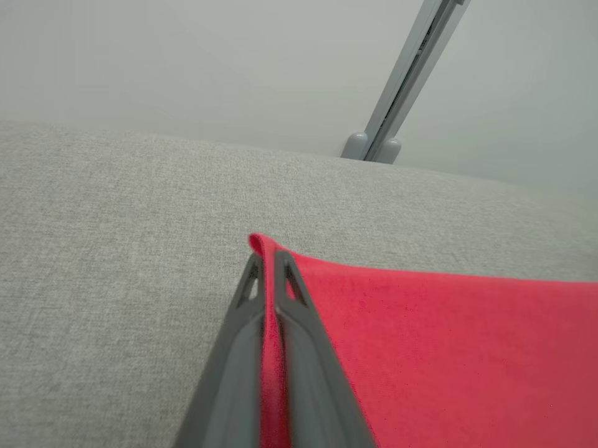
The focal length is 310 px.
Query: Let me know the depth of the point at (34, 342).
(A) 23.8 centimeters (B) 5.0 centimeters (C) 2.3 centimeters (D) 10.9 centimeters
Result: D
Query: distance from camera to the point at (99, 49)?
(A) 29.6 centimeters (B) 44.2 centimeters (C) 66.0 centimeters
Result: B
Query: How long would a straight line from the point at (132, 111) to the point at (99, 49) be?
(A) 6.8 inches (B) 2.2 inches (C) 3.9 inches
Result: C
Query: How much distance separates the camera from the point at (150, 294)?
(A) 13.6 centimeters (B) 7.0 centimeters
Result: A
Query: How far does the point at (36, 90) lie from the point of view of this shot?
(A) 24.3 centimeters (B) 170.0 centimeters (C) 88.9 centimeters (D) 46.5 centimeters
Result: D
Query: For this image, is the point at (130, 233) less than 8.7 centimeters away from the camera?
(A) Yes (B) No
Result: B
